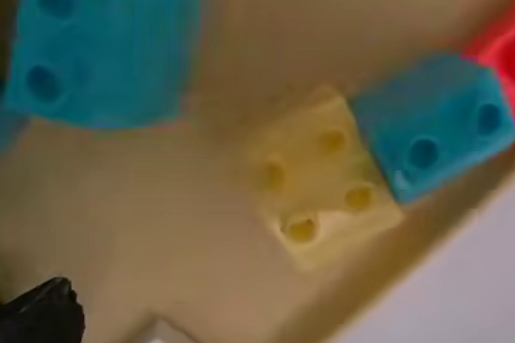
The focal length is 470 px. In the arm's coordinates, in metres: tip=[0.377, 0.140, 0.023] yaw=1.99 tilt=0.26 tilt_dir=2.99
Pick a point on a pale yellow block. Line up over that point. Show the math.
Pale yellow block: at (324, 197)
Going straight down, the gripper lands at: (283, 245)
Error right in the image ~ 0.011 m
Error up in the image ~ 0.013 m
Image right, in the arm's axes = (cos(yaw), sin(yaw)) = (cos(1.99), sin(1.99)) = (-0.407, 0.913)
Image up, in the arm's axes = (-sin(yaw), cos(yaw)) = (-0.913, -0.407)
Move = error right * image right + error up * image up = 0.011 * (-0.407, 0.913) + 0.013 * (-0.913, -0.407) = (-0.016, 0.005) m
Goal = tip + move = (0.377, 0.140) + (-0.016, 0.005) = (0.361, 0.145) m
Distance to move = sqrt((-0.016)**2 + 0.005**2) = 0.017 m
Already lined up (within 0.02 m)? 0.017 < 0.02, so yes
